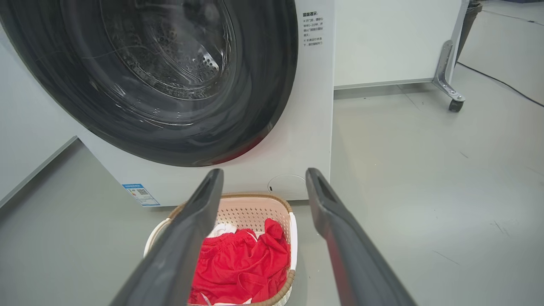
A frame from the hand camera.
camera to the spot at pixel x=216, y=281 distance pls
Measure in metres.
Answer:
Around 0.45 m.
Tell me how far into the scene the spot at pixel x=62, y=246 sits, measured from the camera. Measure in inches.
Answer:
Around 27 in.
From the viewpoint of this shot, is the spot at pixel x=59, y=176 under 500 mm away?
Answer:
Nope.
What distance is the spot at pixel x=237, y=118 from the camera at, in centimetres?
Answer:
Around 42 cm.
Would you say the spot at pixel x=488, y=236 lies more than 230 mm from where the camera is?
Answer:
Yep.
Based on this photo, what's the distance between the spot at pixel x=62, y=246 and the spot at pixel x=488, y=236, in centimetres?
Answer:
Around 126 cm.
